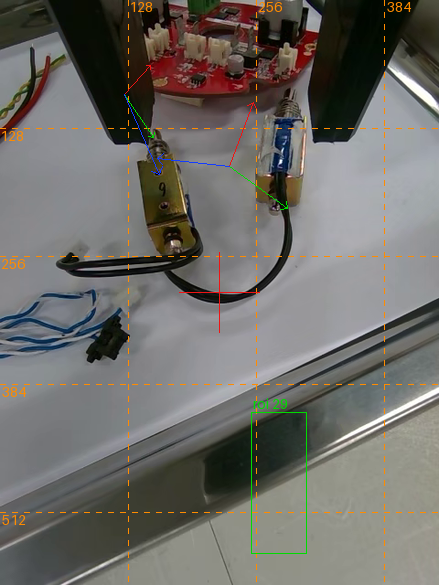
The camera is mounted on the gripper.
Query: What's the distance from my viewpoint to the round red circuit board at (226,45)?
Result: Approximately 6 in
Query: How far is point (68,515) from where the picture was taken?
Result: Approximately 3 in
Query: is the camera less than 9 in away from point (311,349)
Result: Yes
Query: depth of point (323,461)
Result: Approximately 3 in
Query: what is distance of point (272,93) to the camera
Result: Approximately 6 in
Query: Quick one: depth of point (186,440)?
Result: Approximately 3 in
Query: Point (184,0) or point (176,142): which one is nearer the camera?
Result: Point (176,142)
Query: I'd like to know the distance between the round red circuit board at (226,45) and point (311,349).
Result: Approximately 5 in
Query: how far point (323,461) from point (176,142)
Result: Approximately 5 in
